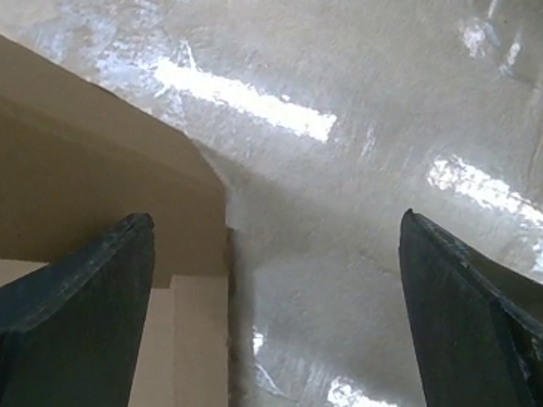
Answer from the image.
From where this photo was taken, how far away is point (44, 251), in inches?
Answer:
Estimated at 5.1 inches.
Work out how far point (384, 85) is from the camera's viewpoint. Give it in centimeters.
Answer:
Looks like 20.9 centimeters.
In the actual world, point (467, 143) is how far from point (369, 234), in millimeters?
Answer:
It comes to 46 millimeters.
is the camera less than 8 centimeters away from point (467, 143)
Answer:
Nope.
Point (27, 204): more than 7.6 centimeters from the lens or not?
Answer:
Yep.
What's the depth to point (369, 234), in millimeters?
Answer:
Roughly 207 millimeters.
